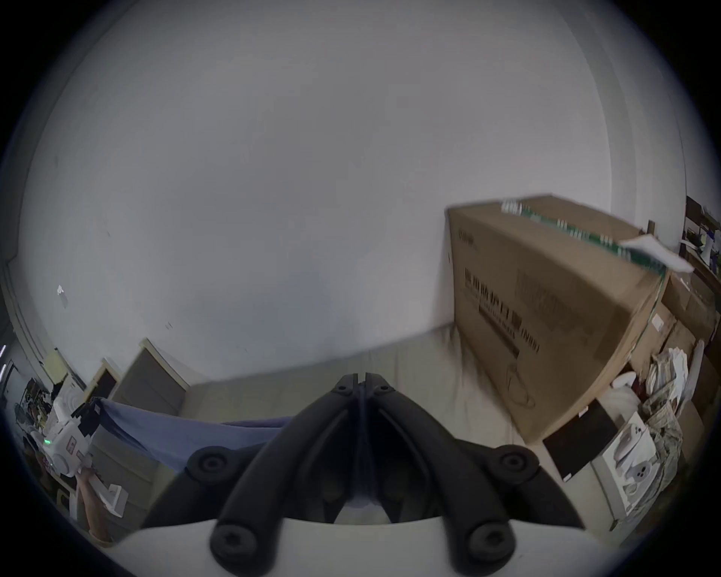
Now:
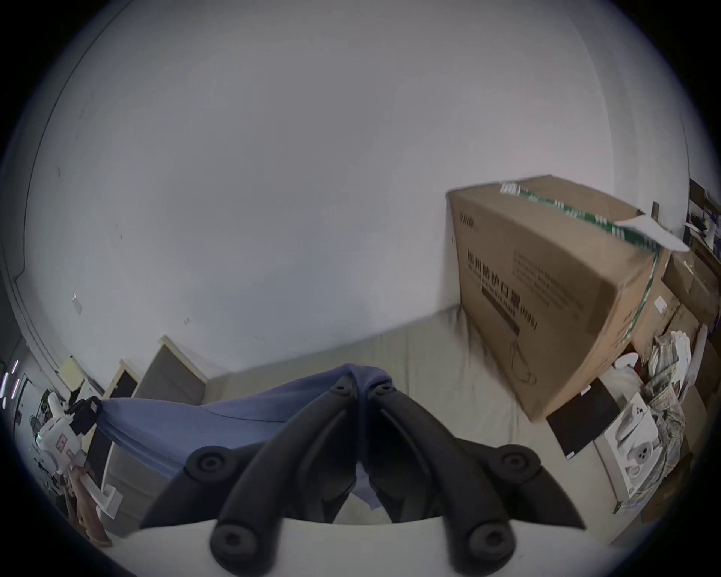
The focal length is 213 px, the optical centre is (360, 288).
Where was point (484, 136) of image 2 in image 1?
[488, 152]
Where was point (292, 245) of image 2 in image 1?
[282, 253]
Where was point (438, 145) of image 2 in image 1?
[441, 158]
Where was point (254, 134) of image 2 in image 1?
[252, 133]
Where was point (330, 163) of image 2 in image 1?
[328, 169]
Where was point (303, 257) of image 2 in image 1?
[293, 266]
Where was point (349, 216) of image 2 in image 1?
[344, 226]
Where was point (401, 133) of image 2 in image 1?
[404, 143]
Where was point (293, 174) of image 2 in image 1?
[289, 178]
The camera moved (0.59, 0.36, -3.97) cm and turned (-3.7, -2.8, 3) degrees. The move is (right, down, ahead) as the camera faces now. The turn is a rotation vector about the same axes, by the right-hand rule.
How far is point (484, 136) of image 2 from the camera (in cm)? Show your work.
In image 1: (488, 152)
Lens distortion: too large to triangulate
Estimated depth ≈ 53.6 cm
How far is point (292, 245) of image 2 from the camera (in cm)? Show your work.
In image 1: (282, 253)
Lens distortion: small
Without the rotation = (282, 253) rotated by (3.7, 2.8, -3) degrees = (291, 243)
Disparity in y = 243 - 245 = -2 px, too small to triangulate
Estimated depth ≈ 71.1 cm
